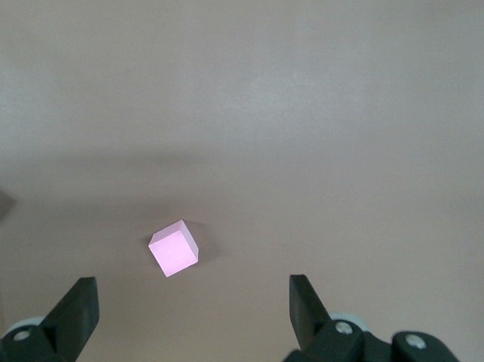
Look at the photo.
Give the along-axis distance from the fingertip plane to the pink block @ (174, 247). Use a full sentence.

Looking down the gripper's axis, the fingertips are behind the pink block @ (174, 247) by 35.7 centimeters.

Find the left/right offset of the pink block @ (174, 247) relative to the tips of the gripper. Use a full sentence.

The side offset from the fingertips to the pink block @ (174, 247) works out to 5.4 centimeters to the left.

